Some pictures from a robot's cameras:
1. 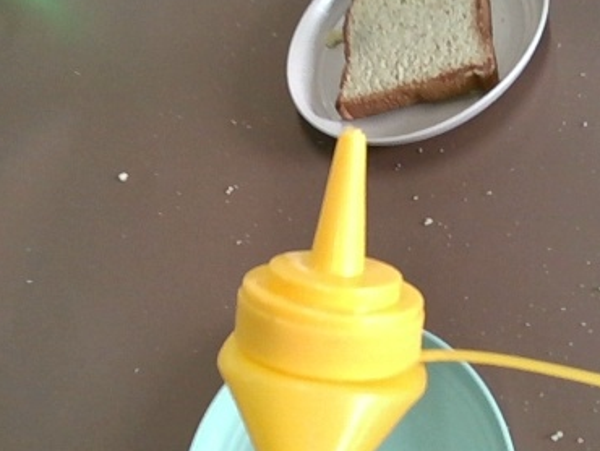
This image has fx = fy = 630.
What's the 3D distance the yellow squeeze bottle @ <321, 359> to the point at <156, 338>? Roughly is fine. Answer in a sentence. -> The yellow squeeze bottle @ <321, 359> and the point at <156, 338> are 37 cm apart.
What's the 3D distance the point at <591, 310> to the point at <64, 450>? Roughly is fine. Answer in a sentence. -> A string stretched from the point at <591, 310> to the point at <64, 450> would measure 37 cm.
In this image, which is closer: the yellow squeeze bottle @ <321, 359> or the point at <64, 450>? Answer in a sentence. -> Of the two, the yellow squeeze bottle @ <321, 359> and the point at <64, 450>, the one nearest the camera is the yellow squeeze bottle @ <321, 359>.
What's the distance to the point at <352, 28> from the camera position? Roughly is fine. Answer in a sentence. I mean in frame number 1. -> The range from the camera to the point at <352, 28> is 48 cm.
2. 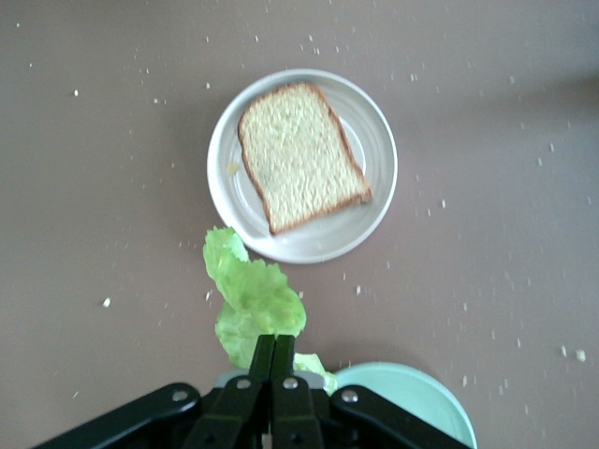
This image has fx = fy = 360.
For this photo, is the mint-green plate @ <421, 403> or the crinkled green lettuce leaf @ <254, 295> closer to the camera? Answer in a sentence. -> The mint-green plate @ <421, 403> and the crinkled green lettuce leaf @ <254, 295> differ in depth, and the closer of them is the crinkled green lettuce leaf.
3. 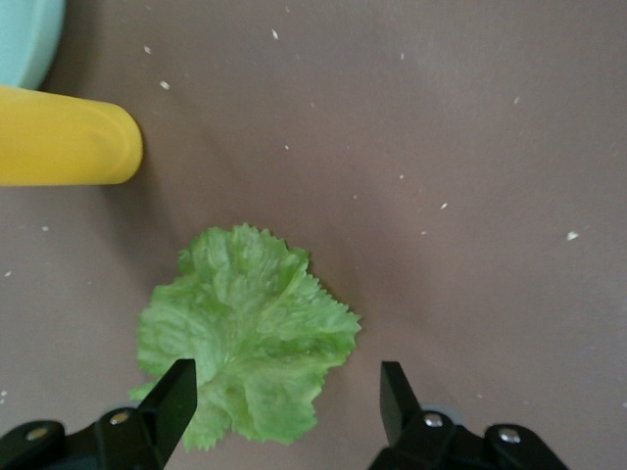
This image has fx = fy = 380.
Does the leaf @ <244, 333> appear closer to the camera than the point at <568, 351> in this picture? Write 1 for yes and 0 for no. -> 0
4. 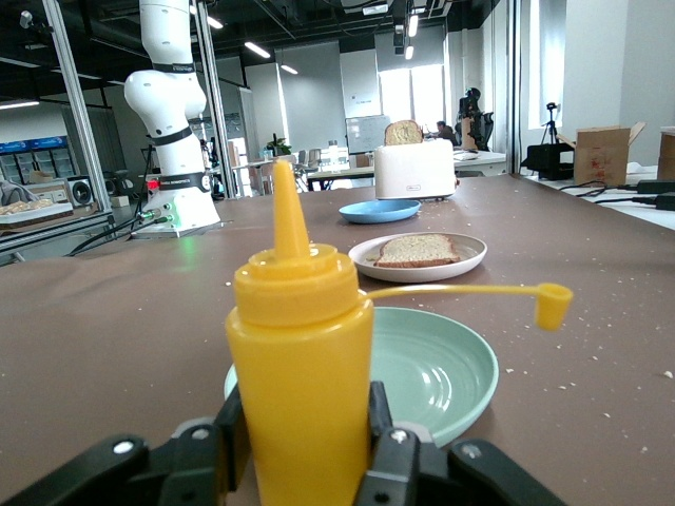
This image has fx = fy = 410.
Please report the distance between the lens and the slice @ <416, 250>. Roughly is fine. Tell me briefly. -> The slice @ <416, 250> is at a depth of 59 cm.
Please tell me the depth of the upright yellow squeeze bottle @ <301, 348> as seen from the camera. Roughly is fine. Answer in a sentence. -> In camera coordinates, the upright yellow squeeze bottle @ <301, 348> has a depth of 11 cm.
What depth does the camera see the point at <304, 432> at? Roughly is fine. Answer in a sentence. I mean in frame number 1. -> Along the camera's viewing axis, the point at <304, 432> is 11 cm out.
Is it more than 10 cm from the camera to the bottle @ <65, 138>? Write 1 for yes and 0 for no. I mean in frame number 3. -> 1
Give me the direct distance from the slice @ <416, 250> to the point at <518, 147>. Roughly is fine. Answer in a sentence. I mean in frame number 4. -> The slice @ <416, 250> and the point at <518, 147> sit about 116 cm from each other.
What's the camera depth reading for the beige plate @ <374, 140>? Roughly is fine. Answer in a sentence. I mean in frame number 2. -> The distance from the camera to the beige plate @ <374, 140> is 37 cm.
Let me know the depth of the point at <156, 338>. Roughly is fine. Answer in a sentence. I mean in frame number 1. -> The distance from the camera to the point at <156, 338> is 47 cm.
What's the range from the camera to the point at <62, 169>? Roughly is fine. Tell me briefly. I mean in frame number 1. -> The camera depth at the point at <62, 169> is 62 cm.
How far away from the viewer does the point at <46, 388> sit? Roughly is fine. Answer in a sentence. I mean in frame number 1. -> The estimated depth of the point at <46, 388> from the camera is 50 cm.
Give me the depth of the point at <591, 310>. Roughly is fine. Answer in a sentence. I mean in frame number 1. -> Looking through the camera, the point at <591, 310> is about 32 cm away.
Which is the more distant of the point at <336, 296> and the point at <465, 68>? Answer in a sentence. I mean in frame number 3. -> Comparing how far the point at <336, 296> and the point at <465, 68> are from the camera, the farther is the point at <336, 296>.
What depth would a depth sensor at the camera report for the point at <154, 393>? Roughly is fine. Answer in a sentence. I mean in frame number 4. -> The camera sees the point at <154, 393> at a depth of 34 cm.
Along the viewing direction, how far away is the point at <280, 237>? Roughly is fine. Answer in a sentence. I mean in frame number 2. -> The camera is separated from the point at <280, 237> by 39 cm.
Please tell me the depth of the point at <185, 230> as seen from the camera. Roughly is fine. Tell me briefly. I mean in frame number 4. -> The point at <185, 230> is at a depth of 104 cm.
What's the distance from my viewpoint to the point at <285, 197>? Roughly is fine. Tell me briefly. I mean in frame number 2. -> The camera depth at the point at <285, 197> is 38 cm.
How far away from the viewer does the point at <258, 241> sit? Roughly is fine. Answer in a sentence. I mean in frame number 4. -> Seen from the camera, the point at <258, 241> lies at a depth of 87 cm.
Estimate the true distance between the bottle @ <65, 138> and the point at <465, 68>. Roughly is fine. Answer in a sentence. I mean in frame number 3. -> The straight-line distance between the bottle @ <65, 138> and the point at <465, 68> is 19 cm.
